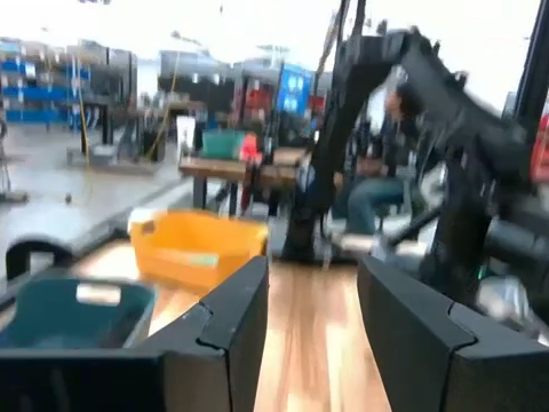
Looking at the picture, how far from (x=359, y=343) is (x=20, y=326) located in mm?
386

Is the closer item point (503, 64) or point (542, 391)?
point (542, 391)

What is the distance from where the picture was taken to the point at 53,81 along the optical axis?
5.14 m

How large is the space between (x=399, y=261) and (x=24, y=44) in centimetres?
594.2

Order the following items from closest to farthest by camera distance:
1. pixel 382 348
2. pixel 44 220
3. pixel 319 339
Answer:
pixel 382 348 < pixel 319 339 < pixel 44 220

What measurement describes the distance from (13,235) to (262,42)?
3524 mm

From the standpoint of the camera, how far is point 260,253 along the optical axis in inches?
23.67

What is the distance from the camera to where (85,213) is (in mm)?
3418

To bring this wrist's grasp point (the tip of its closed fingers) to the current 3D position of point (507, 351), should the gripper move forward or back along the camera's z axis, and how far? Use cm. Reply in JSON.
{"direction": "back", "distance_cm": 5.4}

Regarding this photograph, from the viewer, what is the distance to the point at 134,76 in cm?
512.1

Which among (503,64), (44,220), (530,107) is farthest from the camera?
(503,64)

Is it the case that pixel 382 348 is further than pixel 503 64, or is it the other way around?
pixel 503 64

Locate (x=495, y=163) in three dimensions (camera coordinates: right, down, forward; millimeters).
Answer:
(207, -40, 340)

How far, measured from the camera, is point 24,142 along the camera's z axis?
18.133 ft

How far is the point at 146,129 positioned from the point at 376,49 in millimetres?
5225

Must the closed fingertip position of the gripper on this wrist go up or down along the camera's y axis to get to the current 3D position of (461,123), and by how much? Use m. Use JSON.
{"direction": "up", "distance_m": 0.102}

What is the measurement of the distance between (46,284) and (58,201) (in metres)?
3.79

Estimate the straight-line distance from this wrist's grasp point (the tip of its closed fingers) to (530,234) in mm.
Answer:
299

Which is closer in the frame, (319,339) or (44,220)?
(319,339)

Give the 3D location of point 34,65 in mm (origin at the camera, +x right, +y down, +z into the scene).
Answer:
(-3207, -1876, 5015)

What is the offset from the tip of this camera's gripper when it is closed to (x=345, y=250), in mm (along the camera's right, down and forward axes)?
(134, 70, 646)

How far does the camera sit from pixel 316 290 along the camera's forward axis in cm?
61.4

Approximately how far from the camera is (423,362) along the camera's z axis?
6.8 cm

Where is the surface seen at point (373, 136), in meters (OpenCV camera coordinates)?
(0.509, -0.355, 1.894)

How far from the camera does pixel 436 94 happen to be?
0.40 metres

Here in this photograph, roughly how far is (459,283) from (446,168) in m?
0.12

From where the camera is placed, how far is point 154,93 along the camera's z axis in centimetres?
509.8
